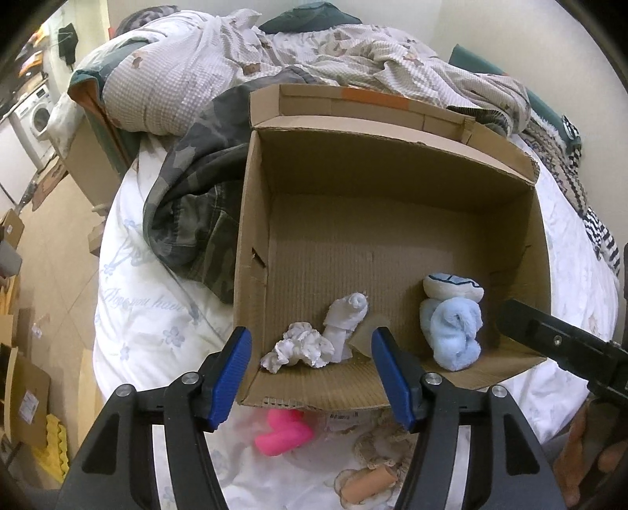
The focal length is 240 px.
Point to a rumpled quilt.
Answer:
(314,51)

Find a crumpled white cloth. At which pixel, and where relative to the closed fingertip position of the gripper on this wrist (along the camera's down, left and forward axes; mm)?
[300, 347], offset (31, 8, 59)

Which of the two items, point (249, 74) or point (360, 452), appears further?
point (249, 74)

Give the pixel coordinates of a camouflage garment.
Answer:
(188, 212)

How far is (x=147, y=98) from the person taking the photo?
0.240 m

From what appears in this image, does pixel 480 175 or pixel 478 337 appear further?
pixel 478 337

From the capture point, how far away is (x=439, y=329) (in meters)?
0.188

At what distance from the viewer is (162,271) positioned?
0.237m

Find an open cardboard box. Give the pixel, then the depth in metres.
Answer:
[393,165], 0.185 metres

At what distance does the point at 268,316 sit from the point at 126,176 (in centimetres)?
36.2

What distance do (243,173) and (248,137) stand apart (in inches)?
2.82

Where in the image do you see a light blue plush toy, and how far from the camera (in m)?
[451,326], 0.182 m

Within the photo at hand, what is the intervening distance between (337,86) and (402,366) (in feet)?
1.101

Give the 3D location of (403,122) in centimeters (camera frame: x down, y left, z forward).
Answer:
(-21.1, -13.5, 28.8)

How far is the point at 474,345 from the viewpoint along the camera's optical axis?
0.585ft

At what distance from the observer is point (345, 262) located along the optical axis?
0.242 meters

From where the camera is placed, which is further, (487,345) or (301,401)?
(487,345)

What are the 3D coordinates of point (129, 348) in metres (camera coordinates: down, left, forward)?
(0.088, 0.196, 0.196)

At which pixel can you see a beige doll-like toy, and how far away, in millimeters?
[373, 467], 161 millimeters

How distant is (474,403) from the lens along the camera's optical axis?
0.061m

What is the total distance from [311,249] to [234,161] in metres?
0.132

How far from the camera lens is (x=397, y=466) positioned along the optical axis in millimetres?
163

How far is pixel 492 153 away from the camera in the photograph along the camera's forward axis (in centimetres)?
22.6
